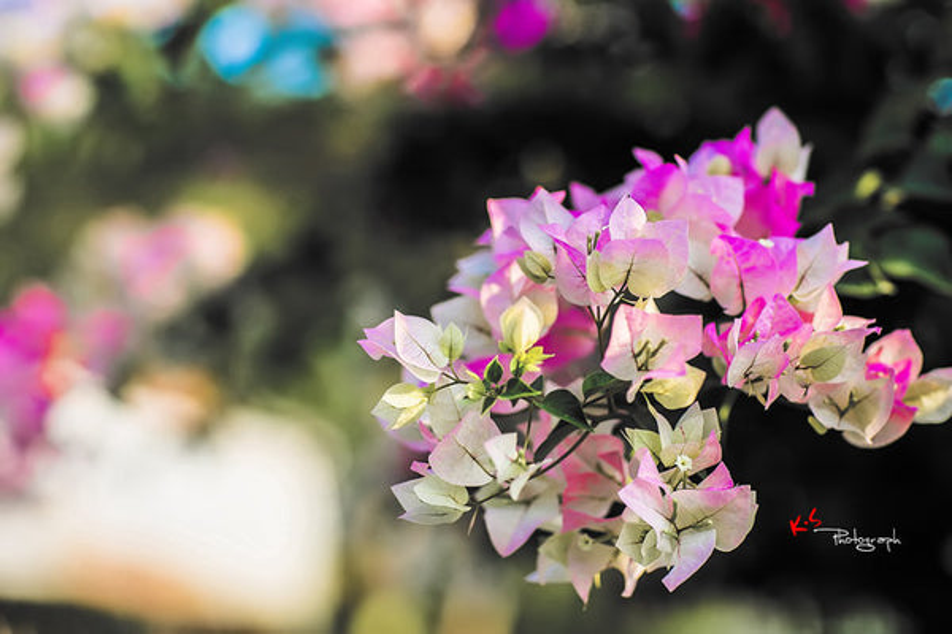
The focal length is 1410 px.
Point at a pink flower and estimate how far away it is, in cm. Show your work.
Position in the image: (686, 525)
Edges: (622, 531), (754, 514)
Span in the image = √((754 - 622)² + (531 - 514)²) = 133 px
Real span ≈ 4.8 cm
Distance = focal length × real span / span in the image = 1410 × 4.8 / 133 = 50.9 cm
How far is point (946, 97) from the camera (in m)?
0.81
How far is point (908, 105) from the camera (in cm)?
77.1
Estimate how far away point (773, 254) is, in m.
0.55
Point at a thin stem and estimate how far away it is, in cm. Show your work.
Position in the image: (540, 471)
Edges: (476, 506), (591, 431)
Span in the image = √((591 - 476)² + (506 - 431)²) = 137 px
Real span ≈ 5.3 cm
Distance = focal length × real span / span in the image = 1410 × 5.3 / 137 = 54.5 cm
